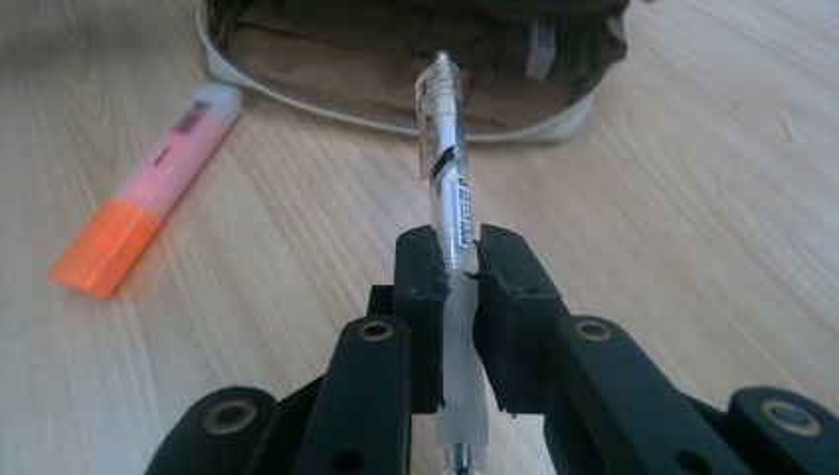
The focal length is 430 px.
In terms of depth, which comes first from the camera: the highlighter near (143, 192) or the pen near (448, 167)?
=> pen
